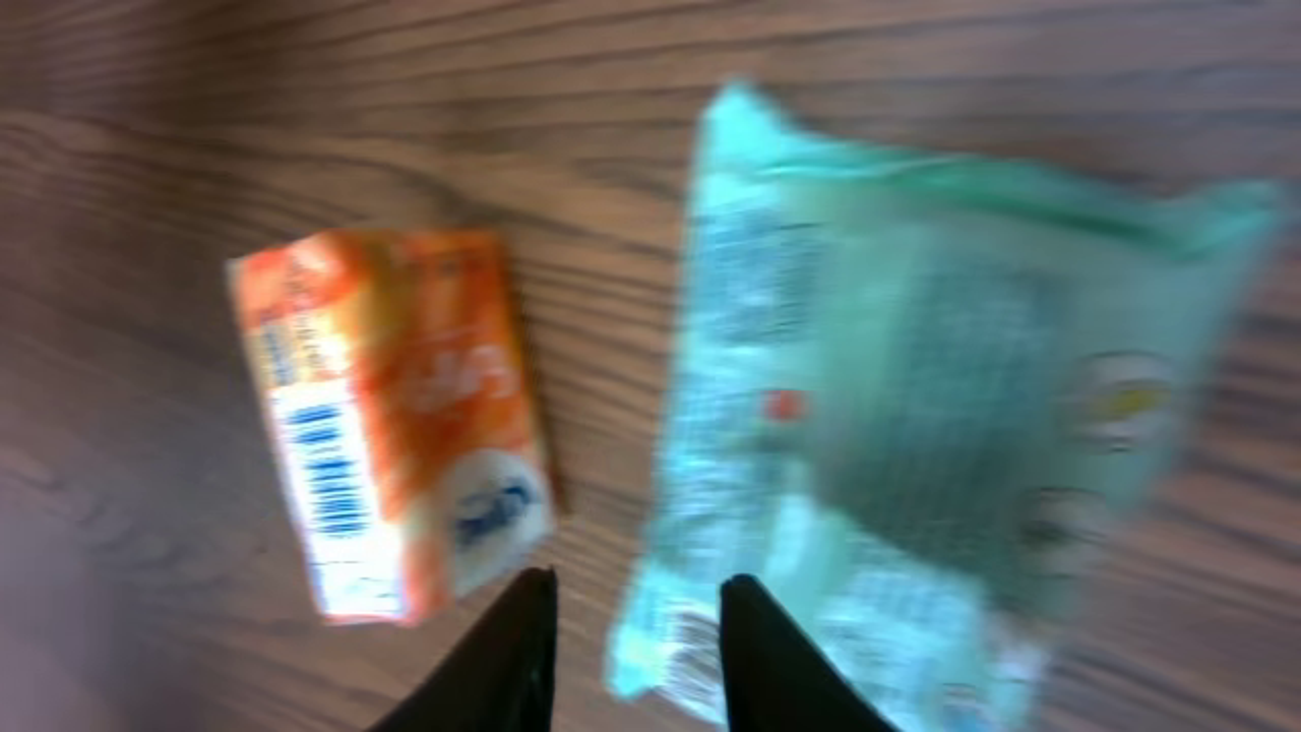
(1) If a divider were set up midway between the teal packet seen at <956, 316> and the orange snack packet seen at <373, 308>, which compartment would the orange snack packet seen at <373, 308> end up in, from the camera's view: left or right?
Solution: left
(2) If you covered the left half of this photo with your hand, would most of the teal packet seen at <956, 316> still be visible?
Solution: yes
